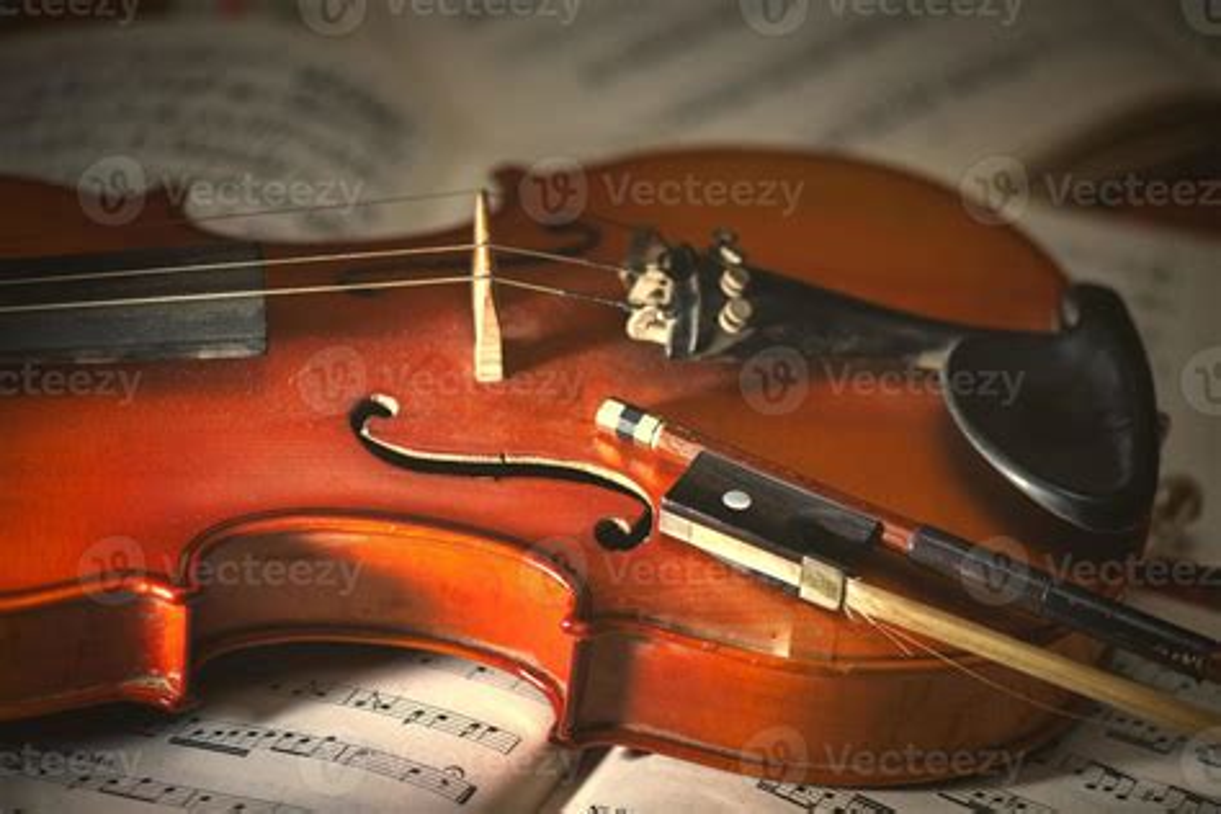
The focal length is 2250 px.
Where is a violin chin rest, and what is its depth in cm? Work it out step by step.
Position in the image: (1065, 410)
Opposite edges: (1008, 333), (1145, 521)
Size in pixels = sqrt((1145 - 1008)^2 + (521 - 333)^2) = 233 px
True size ≈ 5.1 cm
Distance = focal length * true size / size in pixels = 2250 * 5.1 / 233 = 49.2 cm
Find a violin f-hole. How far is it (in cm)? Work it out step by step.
Position in the image: (508, 467)
Opposite edges: (351, 421), (653, 519)
Size in pixels = sqrt((653 - 351)^2 + (519 - 421)^2) = 318 px
True size ≈ 6.7 cm
Distance = focal length * true size / size in pixels = 2250 * 6.7 / 318 = 47.4 cm
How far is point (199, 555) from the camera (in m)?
0.46
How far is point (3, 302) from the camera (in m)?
0.48
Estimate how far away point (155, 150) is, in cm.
64.3
